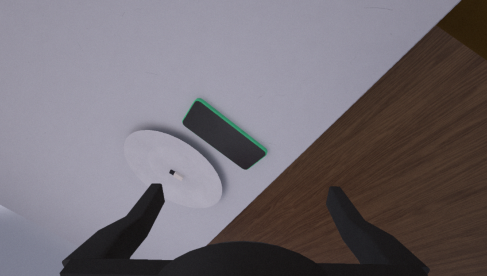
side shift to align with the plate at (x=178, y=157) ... Left: 15 centimetres
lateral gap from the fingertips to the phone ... Left: 4 centimetres
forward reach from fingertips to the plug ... 32 centimetres
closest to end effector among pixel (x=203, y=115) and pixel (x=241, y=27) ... Pixel (x=241, y=27)
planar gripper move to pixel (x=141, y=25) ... Left: 15 centimetres, then up: 9 centimetres
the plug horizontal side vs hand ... Left
